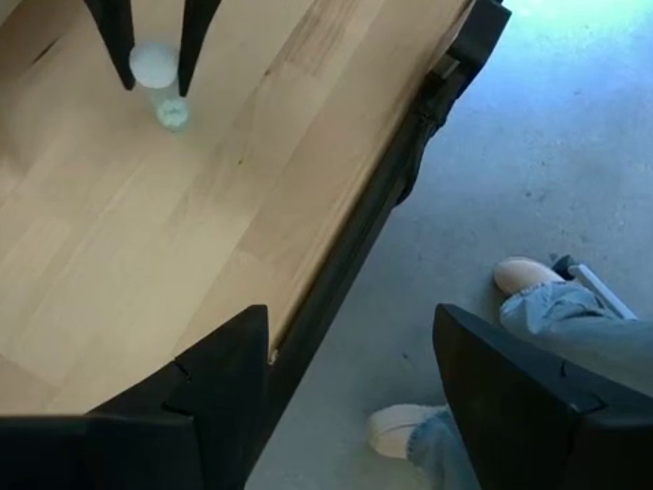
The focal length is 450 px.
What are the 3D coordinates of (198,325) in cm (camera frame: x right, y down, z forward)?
(-8.0, 5.1, 27.4)

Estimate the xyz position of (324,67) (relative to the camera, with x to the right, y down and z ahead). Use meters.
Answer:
(-0.002, -0.129, 0.324)

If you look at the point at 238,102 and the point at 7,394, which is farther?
the point at 238,102

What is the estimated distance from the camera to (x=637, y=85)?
1.37 meters

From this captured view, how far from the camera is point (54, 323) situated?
26.1 centimetres

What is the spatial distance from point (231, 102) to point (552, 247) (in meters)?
1.13

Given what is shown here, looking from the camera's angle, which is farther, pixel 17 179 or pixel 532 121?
pixel 532 121

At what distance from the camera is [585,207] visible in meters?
1.25

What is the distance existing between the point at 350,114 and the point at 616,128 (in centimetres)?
132.6

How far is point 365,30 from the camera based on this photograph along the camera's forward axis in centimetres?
33.5

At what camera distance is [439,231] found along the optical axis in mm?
1175

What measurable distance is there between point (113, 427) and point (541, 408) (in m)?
0.06

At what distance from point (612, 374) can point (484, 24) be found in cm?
56.7

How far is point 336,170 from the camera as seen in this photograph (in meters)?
0.31

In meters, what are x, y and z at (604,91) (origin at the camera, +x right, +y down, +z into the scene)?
(0.822, -0.456, 1.346)

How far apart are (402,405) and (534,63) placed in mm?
1046

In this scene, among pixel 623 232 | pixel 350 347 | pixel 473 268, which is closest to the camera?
pixel 350 347

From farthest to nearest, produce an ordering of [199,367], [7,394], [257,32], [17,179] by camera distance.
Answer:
[257,32], [17,179], [7,394], [199,367]

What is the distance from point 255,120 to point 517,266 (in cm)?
97.3

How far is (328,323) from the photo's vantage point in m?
0.28

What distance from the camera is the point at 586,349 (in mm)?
676

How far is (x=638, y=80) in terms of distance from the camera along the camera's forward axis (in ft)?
4.50
